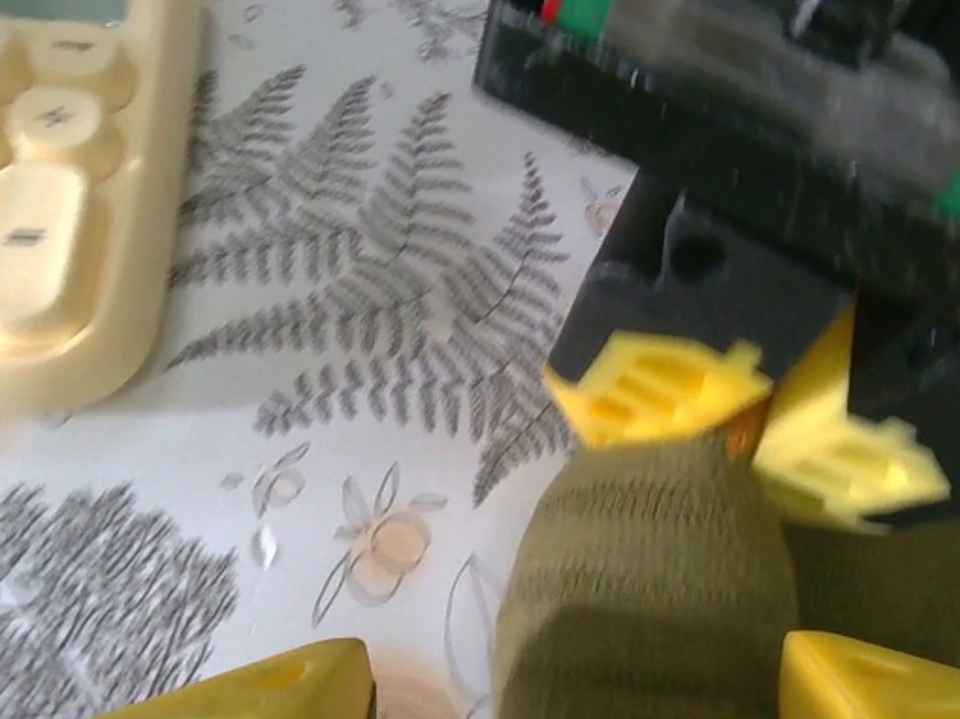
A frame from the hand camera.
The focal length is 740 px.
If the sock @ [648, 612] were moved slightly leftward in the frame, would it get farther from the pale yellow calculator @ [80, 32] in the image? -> No.
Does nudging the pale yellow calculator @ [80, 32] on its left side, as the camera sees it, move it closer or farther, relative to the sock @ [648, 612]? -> Closer.
